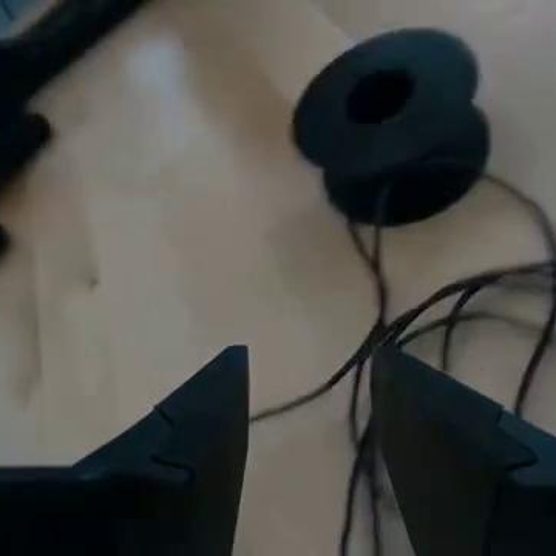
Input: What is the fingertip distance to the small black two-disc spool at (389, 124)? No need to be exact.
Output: around 0.10 metres
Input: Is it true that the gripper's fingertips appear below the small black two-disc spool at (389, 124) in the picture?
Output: yes
